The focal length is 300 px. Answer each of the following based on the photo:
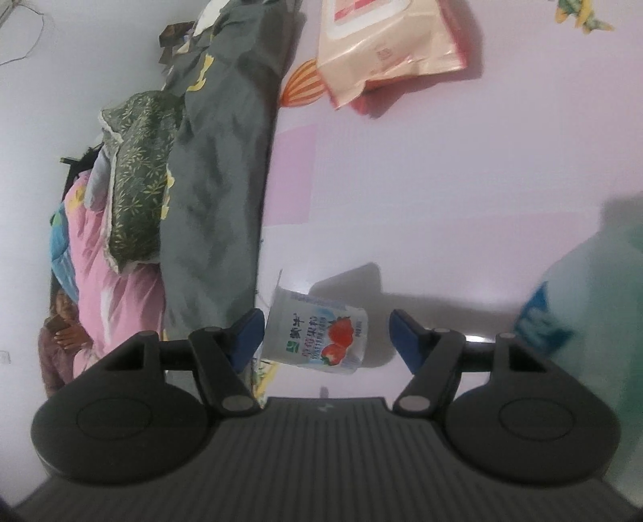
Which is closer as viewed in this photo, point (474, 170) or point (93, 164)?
point (474, 170)

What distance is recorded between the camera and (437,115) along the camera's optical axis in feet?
0.618

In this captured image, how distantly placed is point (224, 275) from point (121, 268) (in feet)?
0.697

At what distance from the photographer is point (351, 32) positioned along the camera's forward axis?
183 mm

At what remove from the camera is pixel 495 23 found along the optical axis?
6.12 inches

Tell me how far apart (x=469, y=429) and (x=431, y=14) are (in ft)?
0.705

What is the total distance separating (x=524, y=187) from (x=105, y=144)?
84.7cm

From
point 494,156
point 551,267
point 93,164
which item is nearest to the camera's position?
point 551,267

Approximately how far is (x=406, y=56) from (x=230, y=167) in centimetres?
19.7

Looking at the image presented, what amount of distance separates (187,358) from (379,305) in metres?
0.145

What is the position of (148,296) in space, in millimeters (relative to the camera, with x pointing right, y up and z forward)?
(-274, -79, 394)

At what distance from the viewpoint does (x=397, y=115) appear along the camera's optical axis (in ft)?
0.691

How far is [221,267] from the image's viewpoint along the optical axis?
280 millimetres

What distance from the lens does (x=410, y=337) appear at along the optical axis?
103 mm

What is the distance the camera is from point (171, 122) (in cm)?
47.6

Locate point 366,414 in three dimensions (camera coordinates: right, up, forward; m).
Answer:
(0.008, -0.035, 0.054)

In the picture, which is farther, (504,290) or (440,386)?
(504,290)

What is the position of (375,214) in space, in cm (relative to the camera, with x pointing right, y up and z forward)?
(3.3, 2.2, 21.3)

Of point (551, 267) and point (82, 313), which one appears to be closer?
point (551, 267)

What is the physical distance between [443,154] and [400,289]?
0.094m

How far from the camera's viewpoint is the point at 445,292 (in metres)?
0.173

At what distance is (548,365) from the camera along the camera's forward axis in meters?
0.062

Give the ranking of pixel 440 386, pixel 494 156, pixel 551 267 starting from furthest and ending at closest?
pixel 494 156 > pixel 551 267 > pixel 440 386
